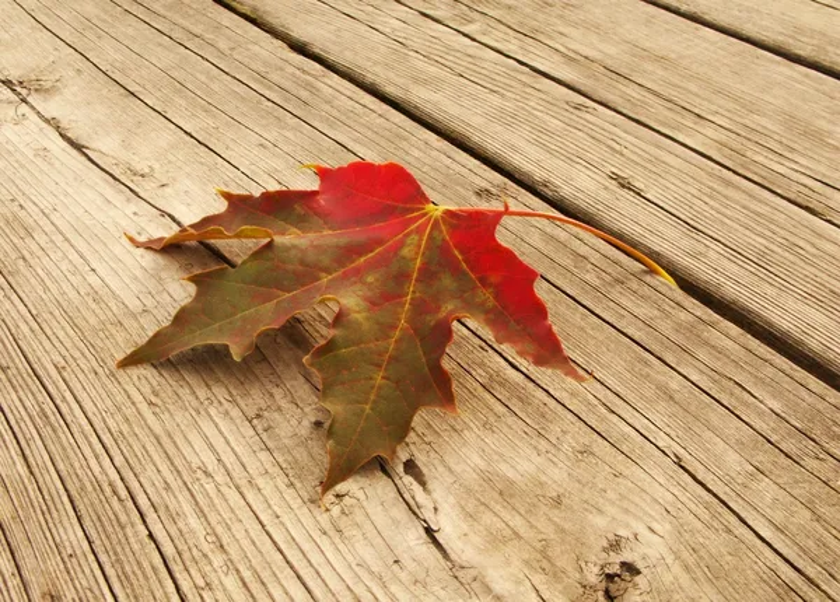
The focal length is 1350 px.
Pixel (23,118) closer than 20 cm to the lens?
no
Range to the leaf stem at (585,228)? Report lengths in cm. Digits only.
28.0
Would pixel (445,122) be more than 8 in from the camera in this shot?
yes
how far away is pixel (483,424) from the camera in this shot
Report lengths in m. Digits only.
0.269
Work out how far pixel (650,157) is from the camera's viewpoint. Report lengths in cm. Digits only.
34.7
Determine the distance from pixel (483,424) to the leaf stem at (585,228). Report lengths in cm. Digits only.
4.7
